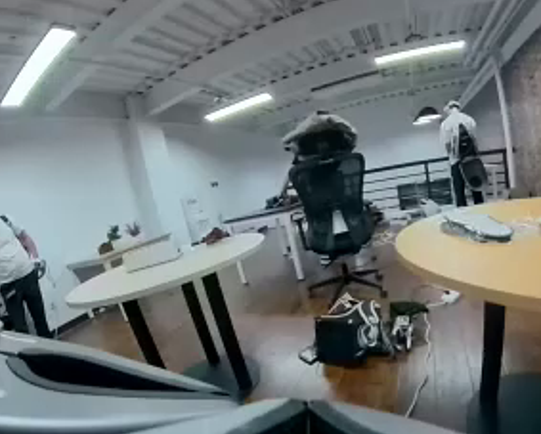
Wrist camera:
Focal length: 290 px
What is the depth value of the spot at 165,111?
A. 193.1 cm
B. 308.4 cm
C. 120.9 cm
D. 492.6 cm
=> D
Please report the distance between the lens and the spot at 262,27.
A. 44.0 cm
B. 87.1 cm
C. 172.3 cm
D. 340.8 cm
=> D
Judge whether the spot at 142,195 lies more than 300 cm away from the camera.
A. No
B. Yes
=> B
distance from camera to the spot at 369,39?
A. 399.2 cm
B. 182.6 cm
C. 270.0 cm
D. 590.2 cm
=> A
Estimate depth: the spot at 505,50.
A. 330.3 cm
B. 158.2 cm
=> A
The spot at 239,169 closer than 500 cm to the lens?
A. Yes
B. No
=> B
